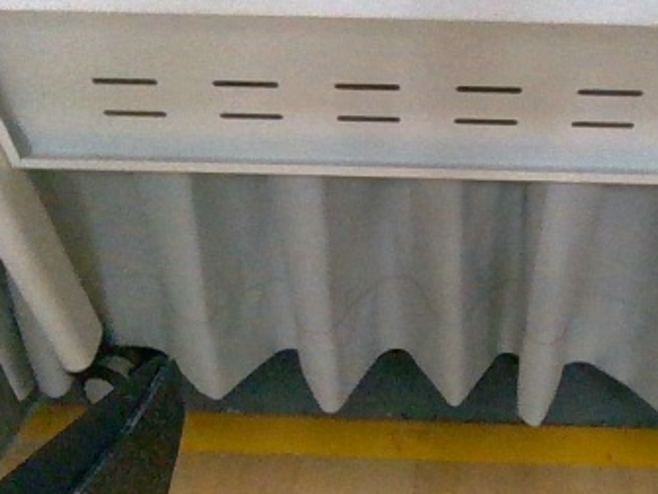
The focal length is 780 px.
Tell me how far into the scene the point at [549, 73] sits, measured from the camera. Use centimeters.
55.7
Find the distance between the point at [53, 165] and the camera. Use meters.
0.630
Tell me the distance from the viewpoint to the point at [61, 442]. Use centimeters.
8.6
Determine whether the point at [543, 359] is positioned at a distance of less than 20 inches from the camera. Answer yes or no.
no
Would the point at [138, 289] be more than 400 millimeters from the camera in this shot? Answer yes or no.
yes
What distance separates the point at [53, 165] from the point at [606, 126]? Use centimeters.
42.9
